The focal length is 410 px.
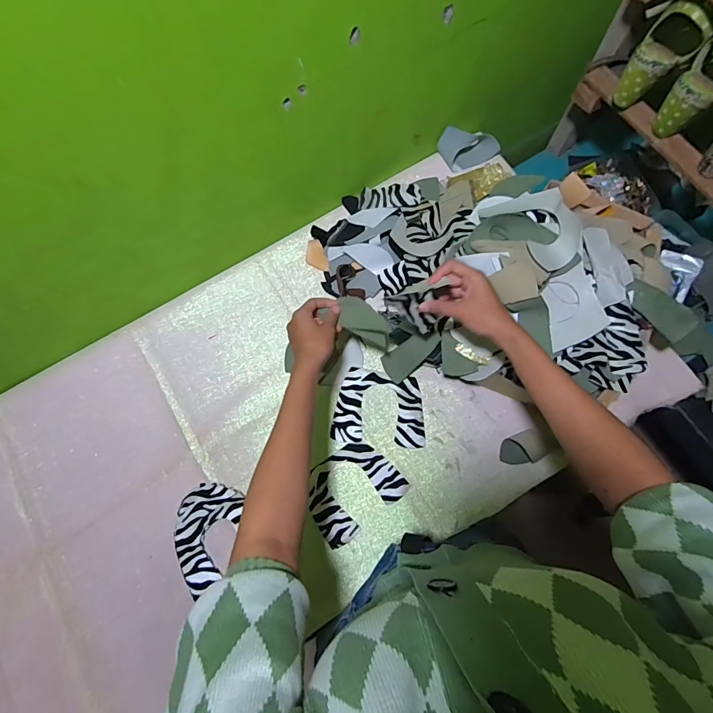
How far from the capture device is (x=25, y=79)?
38.5 cm

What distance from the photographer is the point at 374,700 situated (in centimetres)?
21.6

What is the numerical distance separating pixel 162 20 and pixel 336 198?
404 millimetres

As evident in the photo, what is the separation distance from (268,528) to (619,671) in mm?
274

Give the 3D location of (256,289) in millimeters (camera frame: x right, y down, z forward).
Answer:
(-185, -123, 765)

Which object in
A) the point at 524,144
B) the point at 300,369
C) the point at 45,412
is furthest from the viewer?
the point at 524,144

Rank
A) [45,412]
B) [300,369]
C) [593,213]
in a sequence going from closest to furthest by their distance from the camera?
[300,369], [593,213], [45,412]

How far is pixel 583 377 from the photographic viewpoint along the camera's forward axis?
0.61 m

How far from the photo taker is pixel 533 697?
0.727 ft

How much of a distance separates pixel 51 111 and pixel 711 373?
1.11 meters

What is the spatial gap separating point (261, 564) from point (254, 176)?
53.4 centimetres

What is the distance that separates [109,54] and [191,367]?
0.46m

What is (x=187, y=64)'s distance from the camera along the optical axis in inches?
17.88

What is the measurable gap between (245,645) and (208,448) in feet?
1.52

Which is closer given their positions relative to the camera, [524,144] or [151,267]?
[151,267]

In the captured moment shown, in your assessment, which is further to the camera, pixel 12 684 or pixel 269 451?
pixel 12 684

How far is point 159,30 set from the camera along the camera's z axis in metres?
0.41

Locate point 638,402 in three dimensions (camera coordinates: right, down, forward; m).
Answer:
(0.470, 0.076, 0.688)

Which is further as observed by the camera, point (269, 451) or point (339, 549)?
point (339, 549)

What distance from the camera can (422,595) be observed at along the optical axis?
30.7 cm

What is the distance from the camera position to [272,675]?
0.831ft

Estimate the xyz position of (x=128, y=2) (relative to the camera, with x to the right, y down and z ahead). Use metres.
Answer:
(-0.210, -0.326, 0.381)

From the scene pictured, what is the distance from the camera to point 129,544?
663 millimetres
